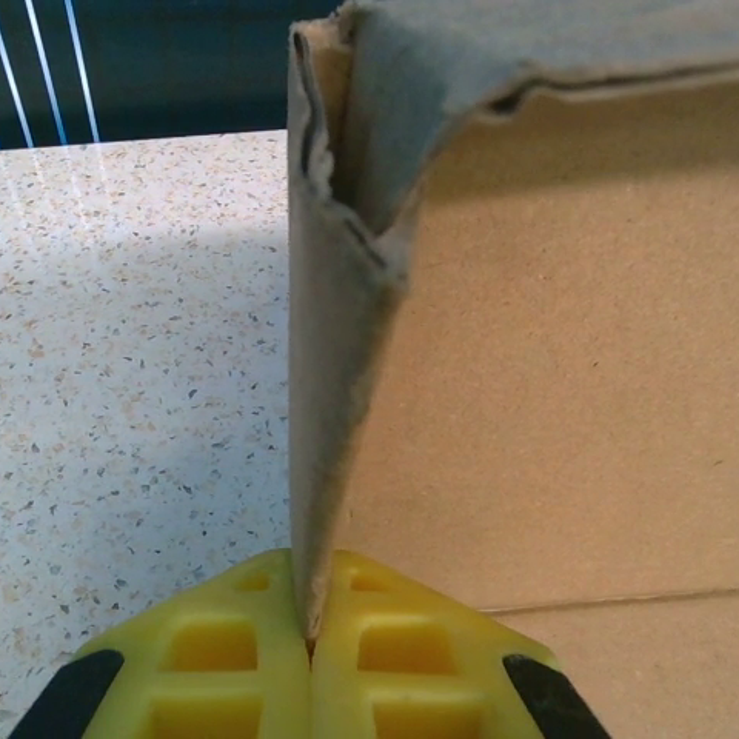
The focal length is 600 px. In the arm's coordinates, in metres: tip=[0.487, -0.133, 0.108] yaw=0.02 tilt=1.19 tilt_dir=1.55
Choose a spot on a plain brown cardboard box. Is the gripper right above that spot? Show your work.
Plain brown cardboard box: at (524, 247)
Where the gripper would land: (311, 588)
Error right in the picture ~ 0.029 m
Error up in the picture ~ 0.039 m
Picture right, in the arm's axes = (cos(yaw), sin(yaw)) = (cos(0.02), sin(0.02)) = (1.000, 0.020)
Picture up, in the arm's axes = (-sin(yaw), cos(yaw)) = (-0.020, 1.000)
Move = error right * picture right + error up * picture up = 0.029 * (1.000, 0.020) + 0.039 * (-0.020, 1.000) = (0.028, 0.040) m
Goal = tip + move = (0.487, -0.133) + (0.028, 0.040) = (0.515, -0.093) m
Length of the move = sqrt(0.028**2 + 0.040**2) = 0.049 m
Lined up (within 0.02 m)? 0.049 >= 0.02, so no
